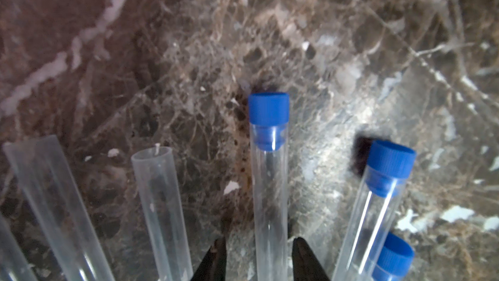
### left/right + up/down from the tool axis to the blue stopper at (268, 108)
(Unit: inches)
0.2 right, then 2.5 up

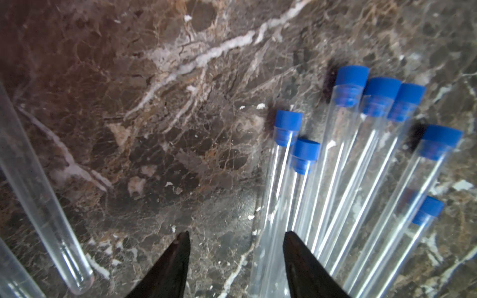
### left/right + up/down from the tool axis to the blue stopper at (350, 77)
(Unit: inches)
2.6 right, then 3.0 up

